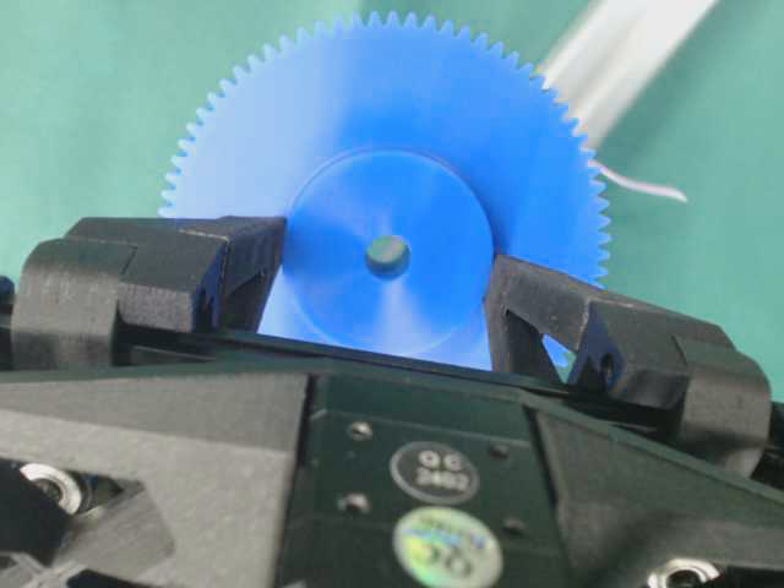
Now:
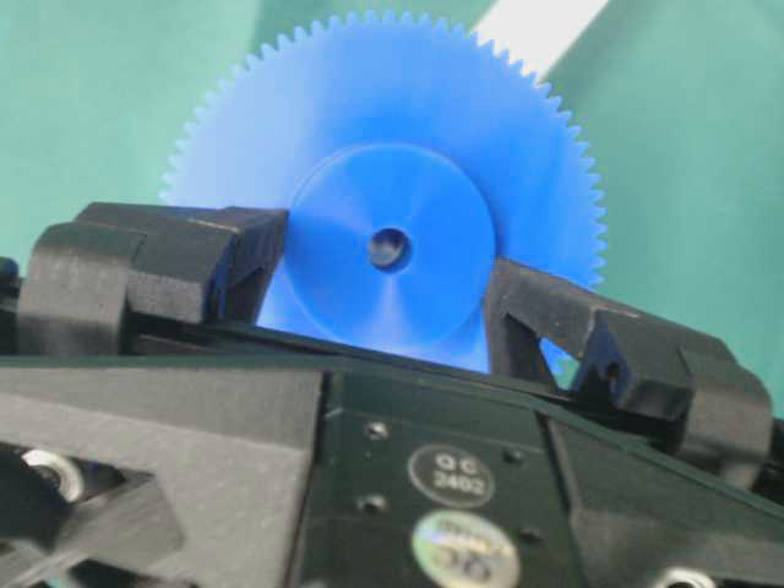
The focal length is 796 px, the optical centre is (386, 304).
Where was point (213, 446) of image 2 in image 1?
moved
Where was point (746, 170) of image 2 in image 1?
out of view
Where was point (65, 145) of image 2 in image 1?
[184, 115]
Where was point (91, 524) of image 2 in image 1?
moved
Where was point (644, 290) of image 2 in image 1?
[749, 274]
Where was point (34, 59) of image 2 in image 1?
[155, 27]
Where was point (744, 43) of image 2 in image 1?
out of view
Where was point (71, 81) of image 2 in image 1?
[191, 51]
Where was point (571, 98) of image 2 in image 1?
[691, 78]
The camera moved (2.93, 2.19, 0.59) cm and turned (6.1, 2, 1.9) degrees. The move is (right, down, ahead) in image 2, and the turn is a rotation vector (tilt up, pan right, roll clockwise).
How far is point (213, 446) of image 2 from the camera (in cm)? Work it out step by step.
Match in image 1: it moved, so can't triangulate
Estimated depth ≈ 8.7 cm
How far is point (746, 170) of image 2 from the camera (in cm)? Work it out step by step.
Match in image 1: out of view, so can't triangulate
Estimated depth ≈ 29.9 cm
